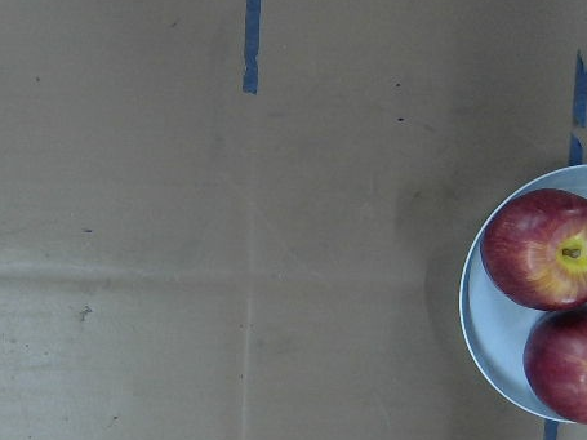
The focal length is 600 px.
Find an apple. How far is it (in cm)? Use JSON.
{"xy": [551, 245], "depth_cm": 36.2}
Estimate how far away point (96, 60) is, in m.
0.421
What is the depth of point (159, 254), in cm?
43.5
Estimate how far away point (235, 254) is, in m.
0.435
